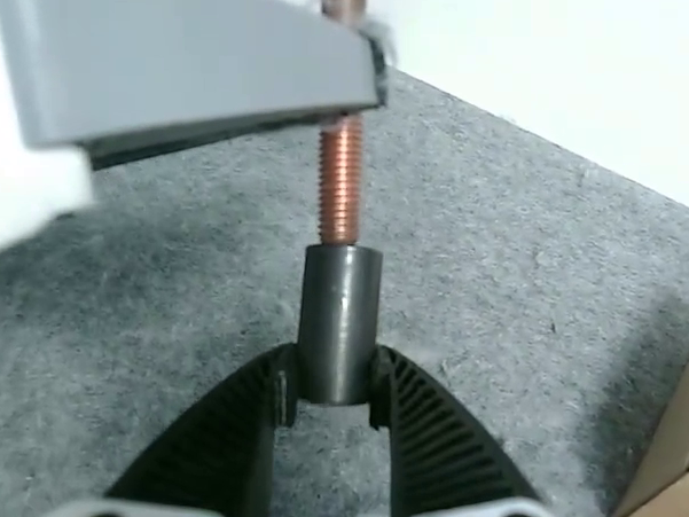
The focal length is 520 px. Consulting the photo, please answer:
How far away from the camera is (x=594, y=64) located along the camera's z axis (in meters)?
0.392

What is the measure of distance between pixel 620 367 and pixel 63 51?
28.5 centimetres

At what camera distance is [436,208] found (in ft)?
1.160

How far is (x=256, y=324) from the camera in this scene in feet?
0.823

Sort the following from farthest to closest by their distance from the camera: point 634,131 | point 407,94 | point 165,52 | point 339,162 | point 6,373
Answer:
point 407,94 > point 634,131 > point 6,373 > point 339,162 > point 165,52

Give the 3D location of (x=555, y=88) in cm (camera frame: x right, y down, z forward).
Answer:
(17.2, -13.9, 41.8)

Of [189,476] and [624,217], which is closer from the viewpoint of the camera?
[189,476]

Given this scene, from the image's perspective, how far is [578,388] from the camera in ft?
0.825

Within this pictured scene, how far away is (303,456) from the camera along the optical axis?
204 mm

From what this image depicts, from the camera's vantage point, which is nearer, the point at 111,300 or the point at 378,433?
the point at 378,433

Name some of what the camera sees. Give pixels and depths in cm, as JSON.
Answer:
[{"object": "dark sleeve", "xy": [338, 319], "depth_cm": 11.8}]

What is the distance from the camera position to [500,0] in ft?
1.353

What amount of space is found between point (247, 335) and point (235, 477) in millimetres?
165

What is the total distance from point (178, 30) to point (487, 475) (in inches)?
3.08

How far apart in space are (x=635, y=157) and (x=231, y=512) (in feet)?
1.400

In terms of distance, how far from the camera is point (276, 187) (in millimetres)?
342

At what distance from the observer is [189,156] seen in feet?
1.164

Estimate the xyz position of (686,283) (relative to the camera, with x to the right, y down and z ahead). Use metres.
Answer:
(0.224, 0.017, 0.332)
